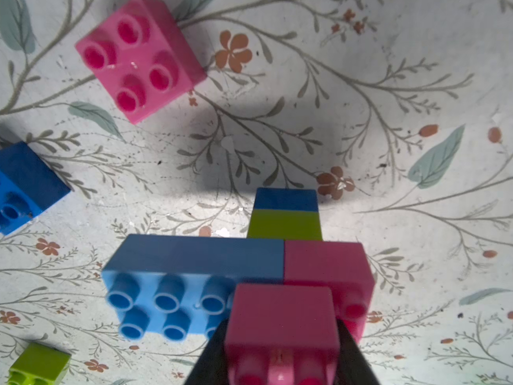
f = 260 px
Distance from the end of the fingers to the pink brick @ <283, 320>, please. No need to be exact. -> about 2 cm
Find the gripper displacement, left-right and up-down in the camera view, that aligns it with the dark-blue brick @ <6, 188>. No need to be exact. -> left 13 cm, up 3 cm
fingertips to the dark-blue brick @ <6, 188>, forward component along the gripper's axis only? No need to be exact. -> about 5 cm
